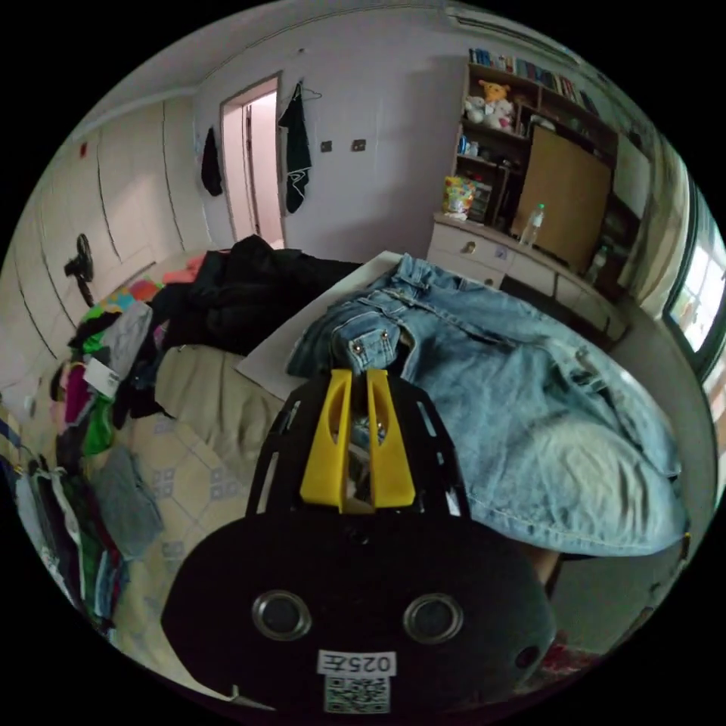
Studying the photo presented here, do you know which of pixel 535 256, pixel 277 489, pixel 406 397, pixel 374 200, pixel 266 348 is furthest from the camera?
pixel 374 200

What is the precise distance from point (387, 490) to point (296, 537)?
32 mm

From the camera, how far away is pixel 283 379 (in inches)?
8.73

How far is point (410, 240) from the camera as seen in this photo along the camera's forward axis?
140.0 cm

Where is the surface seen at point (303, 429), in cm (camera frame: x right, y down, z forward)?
(-2.7, 2.4, 8.1)

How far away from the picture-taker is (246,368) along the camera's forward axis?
8.97 inches

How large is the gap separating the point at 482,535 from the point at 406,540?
0.022m

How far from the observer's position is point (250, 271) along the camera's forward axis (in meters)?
0.536

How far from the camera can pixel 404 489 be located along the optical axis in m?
0.062

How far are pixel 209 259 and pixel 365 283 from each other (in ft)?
1.817

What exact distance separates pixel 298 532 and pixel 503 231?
1429mm

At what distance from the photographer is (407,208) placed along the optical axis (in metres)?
1.232

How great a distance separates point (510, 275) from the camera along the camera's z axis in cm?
85.7

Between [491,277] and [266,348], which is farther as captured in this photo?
[491,277]

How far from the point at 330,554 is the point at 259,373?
22.2 centimetres

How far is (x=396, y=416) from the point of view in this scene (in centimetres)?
8.9

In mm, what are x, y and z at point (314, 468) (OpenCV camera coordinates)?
(-19, 34, 68)

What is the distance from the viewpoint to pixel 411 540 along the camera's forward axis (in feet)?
0.143

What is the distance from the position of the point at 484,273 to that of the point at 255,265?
1023mm

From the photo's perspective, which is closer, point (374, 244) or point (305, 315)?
point (305, 315)

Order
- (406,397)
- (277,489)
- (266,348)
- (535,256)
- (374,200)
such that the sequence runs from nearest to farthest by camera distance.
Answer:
(277,489)
(406,397)
(266,348)
(535,256)
(374,200)

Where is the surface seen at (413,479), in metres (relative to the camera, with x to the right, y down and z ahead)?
(0.015, 0.038, 0.066)

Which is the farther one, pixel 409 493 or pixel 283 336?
pixel 283 336
